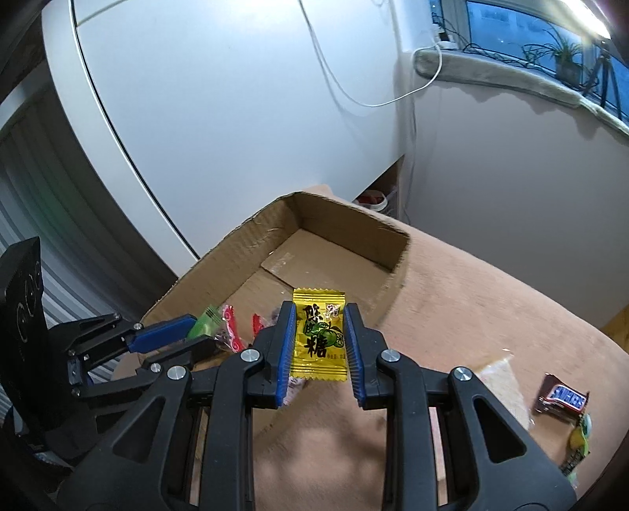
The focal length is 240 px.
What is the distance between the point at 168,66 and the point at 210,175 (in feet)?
0.519

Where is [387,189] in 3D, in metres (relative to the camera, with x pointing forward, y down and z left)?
(0.747, -0.196, -0.229)

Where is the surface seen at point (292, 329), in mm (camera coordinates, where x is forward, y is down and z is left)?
(101, 34, 10)

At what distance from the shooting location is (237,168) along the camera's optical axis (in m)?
0.311

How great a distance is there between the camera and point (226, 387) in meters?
0.061

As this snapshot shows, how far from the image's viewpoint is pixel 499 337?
0.576 ft

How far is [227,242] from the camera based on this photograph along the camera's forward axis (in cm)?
25.8

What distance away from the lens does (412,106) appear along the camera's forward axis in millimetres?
524

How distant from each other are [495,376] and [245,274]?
0.963 ft

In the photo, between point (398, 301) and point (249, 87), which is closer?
point (398, 301)

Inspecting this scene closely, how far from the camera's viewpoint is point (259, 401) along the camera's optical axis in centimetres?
6.5

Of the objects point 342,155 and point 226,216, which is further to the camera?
point 342,155

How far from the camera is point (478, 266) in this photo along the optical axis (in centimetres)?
23.2

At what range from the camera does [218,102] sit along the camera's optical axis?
0.244 meters

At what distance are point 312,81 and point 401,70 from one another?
1.034 ft

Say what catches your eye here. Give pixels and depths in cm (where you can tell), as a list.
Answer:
- small yellow-green packet (578, 440)
- tan cloth-covered table (471, 307): 20.5 cm
- yellow candy packet (319, 334): 11.1 cm

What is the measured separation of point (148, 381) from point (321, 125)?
1.391 ft

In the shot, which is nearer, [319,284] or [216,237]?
[319,284]
